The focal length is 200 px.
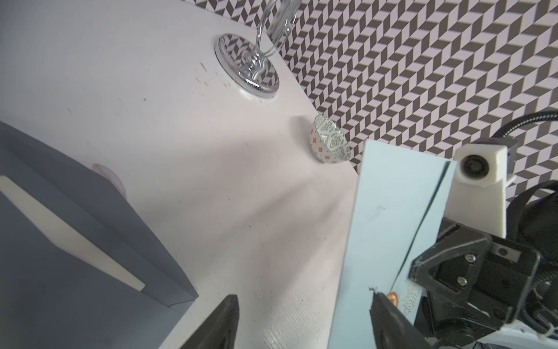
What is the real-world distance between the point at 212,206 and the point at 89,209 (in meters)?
0.110

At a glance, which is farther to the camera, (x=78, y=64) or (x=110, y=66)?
(x=110, y=66)

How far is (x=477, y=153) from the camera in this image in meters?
0.166

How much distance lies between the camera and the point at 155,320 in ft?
0.572

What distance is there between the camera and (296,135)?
0.460 m

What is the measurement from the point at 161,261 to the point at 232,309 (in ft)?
0.465

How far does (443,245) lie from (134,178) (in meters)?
0.306

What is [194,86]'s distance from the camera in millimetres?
323

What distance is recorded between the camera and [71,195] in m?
0.171

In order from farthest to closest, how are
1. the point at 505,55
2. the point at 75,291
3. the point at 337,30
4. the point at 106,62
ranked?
the point at 337,30, the point at 505,55, the point at 106,62, the point at 75,291

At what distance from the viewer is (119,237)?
18.3cm

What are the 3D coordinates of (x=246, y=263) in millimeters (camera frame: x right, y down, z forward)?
(-64, 92, 250)

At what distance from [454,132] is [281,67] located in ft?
1.604

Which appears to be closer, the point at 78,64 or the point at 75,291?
the point at 75,291

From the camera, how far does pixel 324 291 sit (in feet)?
1.025

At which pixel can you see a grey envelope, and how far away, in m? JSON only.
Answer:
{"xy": [75, 242], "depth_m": 0.165}

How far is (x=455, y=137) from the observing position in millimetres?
496

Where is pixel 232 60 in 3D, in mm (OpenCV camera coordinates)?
(-128, -240, 392)
